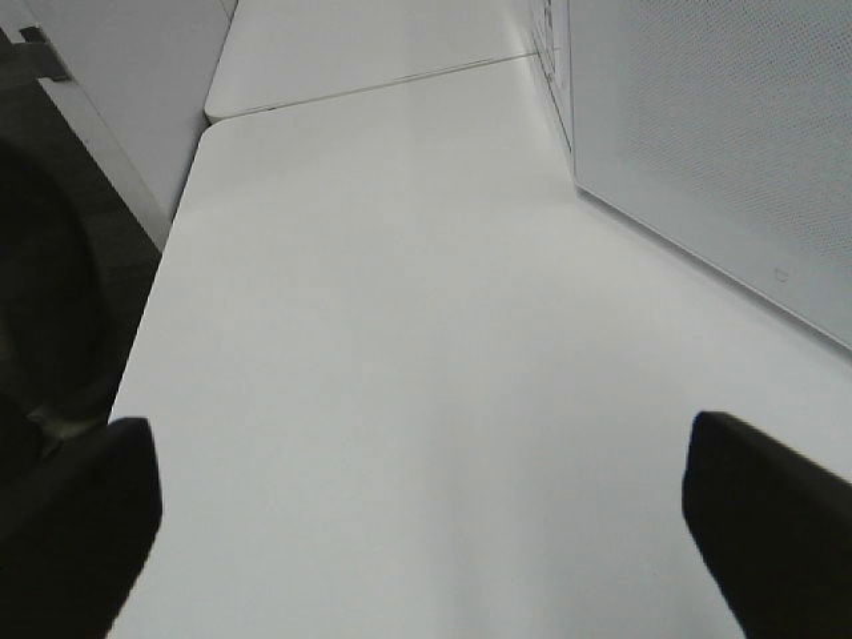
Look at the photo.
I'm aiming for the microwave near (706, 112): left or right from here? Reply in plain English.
The microwave is positioned to the gripper's right.
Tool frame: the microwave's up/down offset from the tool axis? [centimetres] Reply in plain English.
On the wrist cam picture, the microwave is away from where the fingers aim, vertically, by 3.3 cm up.
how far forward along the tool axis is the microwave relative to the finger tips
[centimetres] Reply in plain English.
Projected onto the approach axis, the distance from the fingertips to the microwave comes to 28.6 cm.
